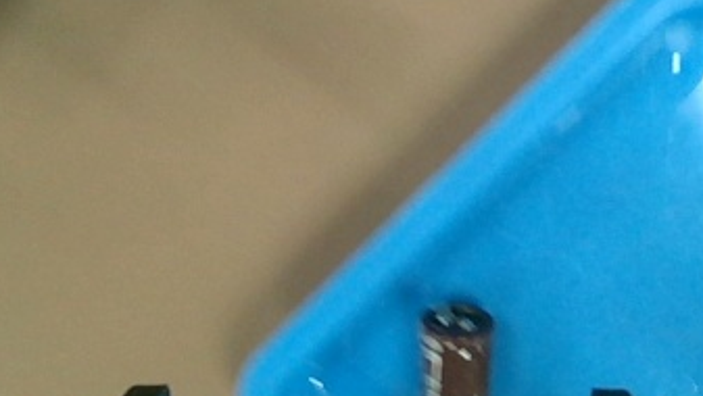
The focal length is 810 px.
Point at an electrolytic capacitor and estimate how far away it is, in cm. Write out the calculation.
Position in the image: (457, 386)
Edges: (422, 389), (489, 389)
Span in the image = 489 - 422 = 67 px
Physical span ≈ 2.5 cm
Depth = focal length · physical span / span in the image = 810 · 2.5 / 67 = 30.2 cm
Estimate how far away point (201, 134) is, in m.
0.32
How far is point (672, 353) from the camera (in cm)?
31.9
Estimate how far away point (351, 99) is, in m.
0.31
